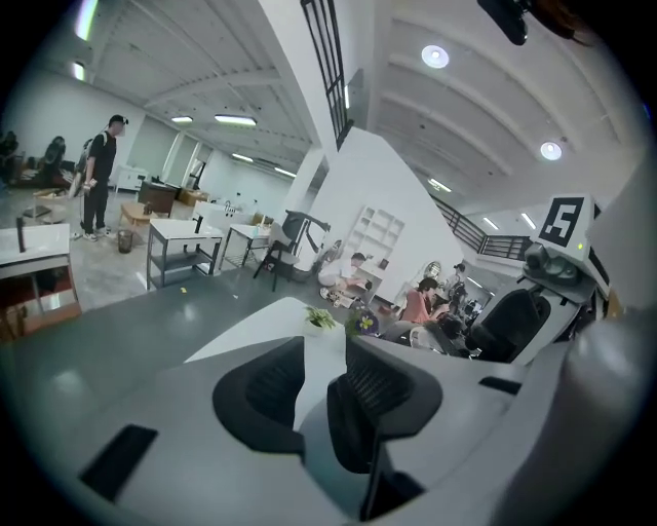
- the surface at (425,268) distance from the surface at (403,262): 2ft.
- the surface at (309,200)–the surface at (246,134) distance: 11ft.
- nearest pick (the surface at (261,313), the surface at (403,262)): The surface at (261,313).
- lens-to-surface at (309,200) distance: 19ft.
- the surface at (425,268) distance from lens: 11ft.
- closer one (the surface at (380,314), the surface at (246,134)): The surface at (380,314).
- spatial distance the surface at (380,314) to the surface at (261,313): 10ft.
